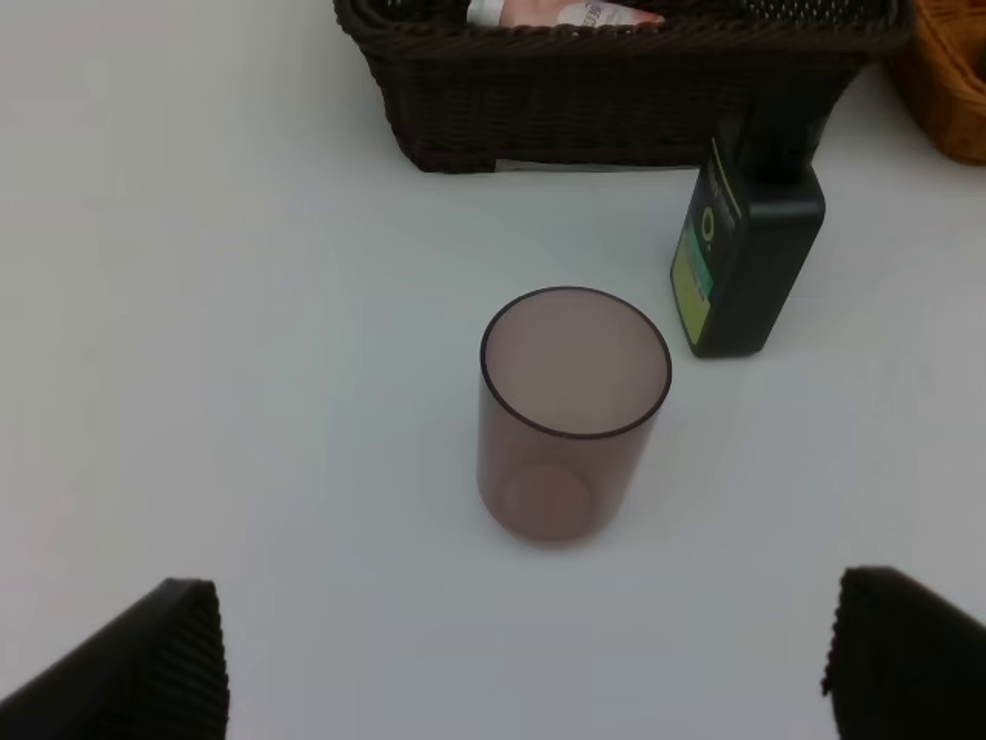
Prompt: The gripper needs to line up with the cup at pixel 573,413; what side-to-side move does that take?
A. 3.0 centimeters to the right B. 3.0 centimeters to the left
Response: A

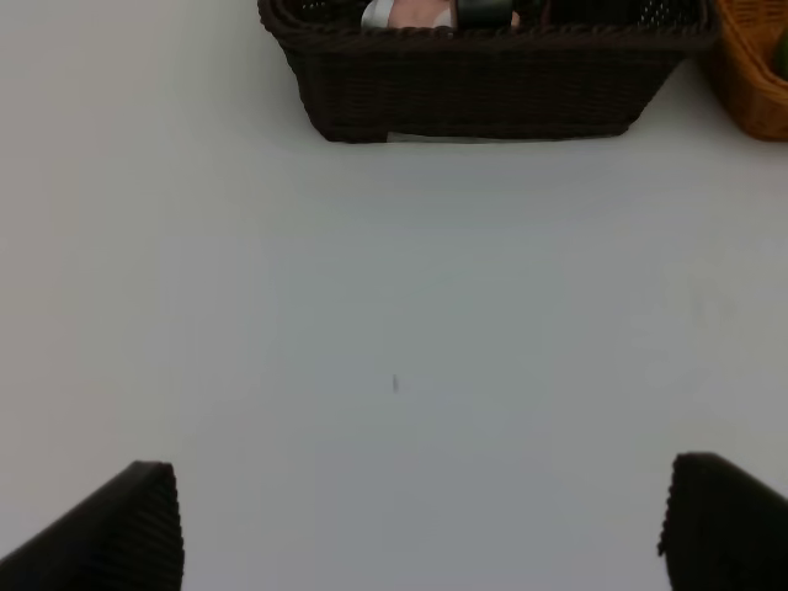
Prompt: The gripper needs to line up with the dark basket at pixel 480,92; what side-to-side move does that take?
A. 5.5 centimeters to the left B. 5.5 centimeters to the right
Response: B

